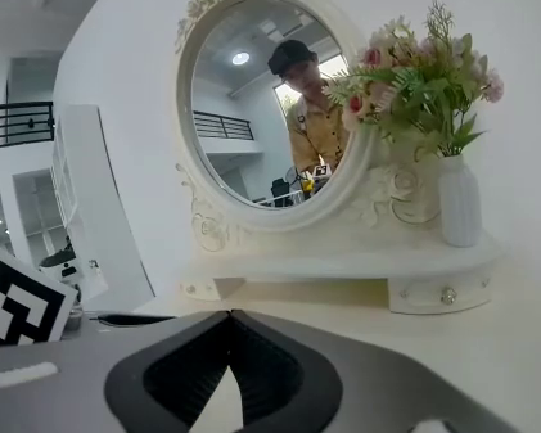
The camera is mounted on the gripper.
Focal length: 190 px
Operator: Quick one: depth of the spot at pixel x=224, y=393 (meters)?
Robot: Somewhere near 0.209 m.
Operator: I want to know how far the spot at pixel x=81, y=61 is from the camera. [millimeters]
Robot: 850 mm.
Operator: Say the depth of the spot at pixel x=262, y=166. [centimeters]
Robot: The depth is 47.4 cm.
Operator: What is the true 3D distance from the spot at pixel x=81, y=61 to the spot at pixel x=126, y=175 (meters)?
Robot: Estimated: 1.349 m.
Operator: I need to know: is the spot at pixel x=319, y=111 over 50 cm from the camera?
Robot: no
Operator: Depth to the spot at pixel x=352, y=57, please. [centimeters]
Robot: Roughly 28.8 cm from the viewpoint.
